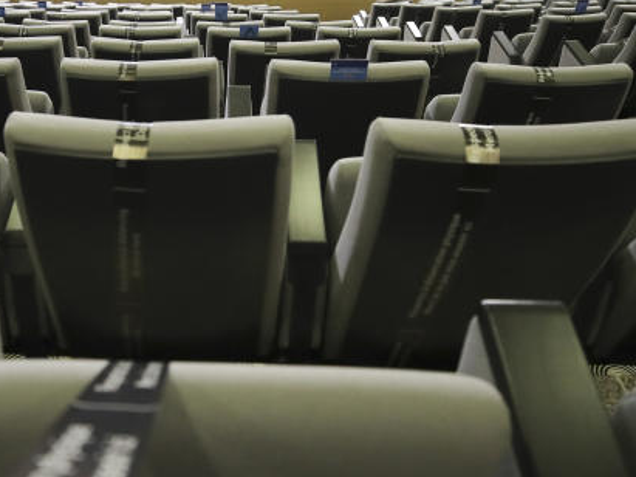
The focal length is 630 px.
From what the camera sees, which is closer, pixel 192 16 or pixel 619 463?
pixel 619 463

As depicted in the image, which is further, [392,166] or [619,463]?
[392,166]

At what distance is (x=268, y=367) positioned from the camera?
64 centimetres

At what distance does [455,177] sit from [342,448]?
667 mm

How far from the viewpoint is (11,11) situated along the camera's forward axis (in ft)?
16.3

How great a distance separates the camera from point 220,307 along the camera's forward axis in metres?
1.40

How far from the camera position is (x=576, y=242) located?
4.48 ft

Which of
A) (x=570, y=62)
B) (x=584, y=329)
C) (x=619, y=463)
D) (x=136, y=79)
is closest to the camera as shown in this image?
(x=619, y=463)

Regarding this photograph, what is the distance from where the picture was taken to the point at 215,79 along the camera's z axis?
2185 millimetres

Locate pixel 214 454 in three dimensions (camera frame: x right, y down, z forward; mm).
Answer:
(-101, 202, 597)

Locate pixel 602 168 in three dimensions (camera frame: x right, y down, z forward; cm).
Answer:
(51, -13, 122)

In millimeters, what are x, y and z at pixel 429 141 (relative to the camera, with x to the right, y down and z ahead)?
(187, -172, 1135)

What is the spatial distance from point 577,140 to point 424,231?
312 mm

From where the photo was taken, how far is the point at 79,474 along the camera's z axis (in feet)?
1.42

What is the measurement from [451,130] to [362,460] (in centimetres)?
70

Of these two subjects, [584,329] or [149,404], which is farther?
[584,329]

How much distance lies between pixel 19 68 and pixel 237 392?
1888 millimetres

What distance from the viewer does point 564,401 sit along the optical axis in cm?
77

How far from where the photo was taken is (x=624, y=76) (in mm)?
2213

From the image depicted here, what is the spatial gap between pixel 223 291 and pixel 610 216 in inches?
31.3

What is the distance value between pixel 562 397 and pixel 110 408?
52 cm

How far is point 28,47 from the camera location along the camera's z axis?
8.96ft

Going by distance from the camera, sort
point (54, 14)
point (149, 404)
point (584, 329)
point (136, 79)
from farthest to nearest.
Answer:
1. point (54, 14)
2. point (136, 79)
3. point (584, 329)
4. point (149, 404)
